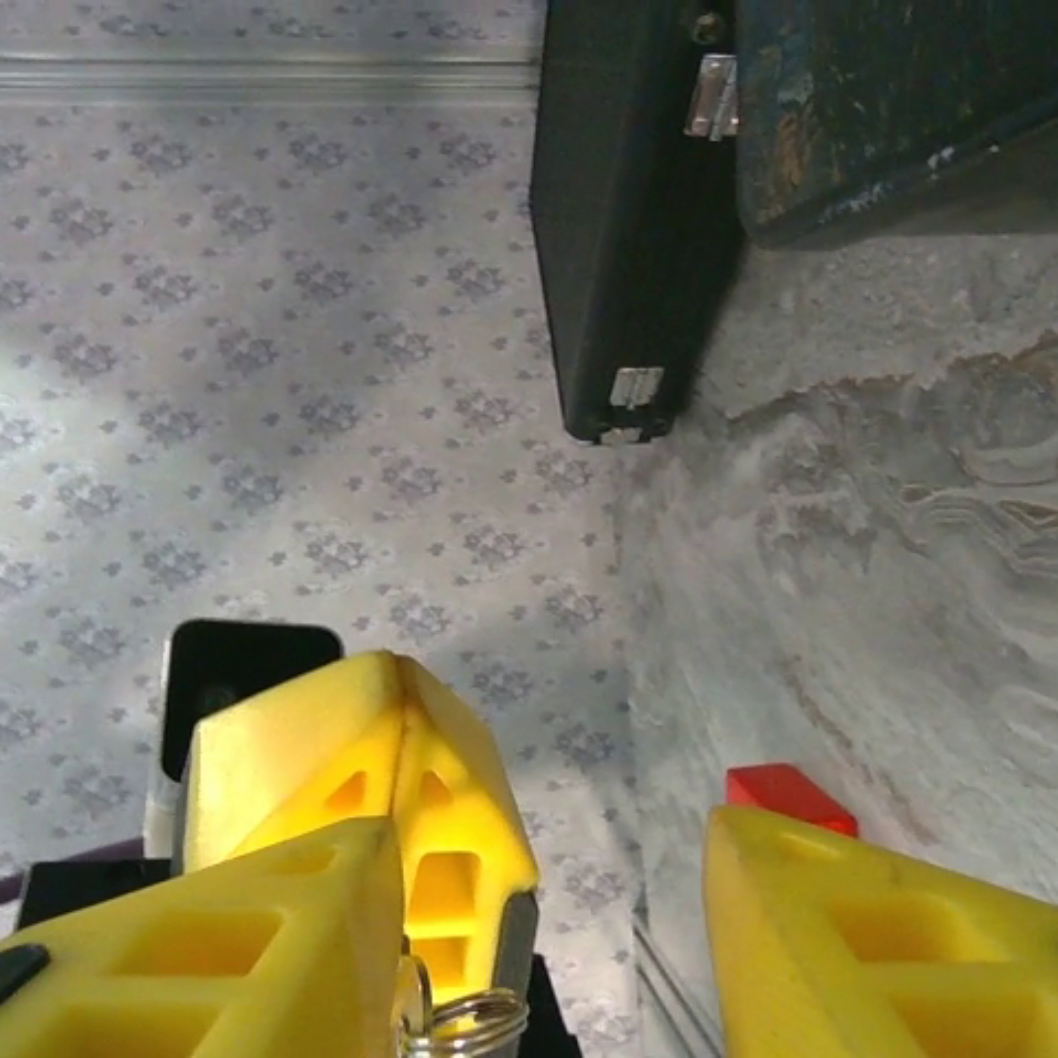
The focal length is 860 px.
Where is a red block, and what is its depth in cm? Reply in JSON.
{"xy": [774, 787], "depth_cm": 34.7}
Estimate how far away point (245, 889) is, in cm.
7.4
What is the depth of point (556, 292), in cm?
48.8
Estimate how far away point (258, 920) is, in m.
0.071
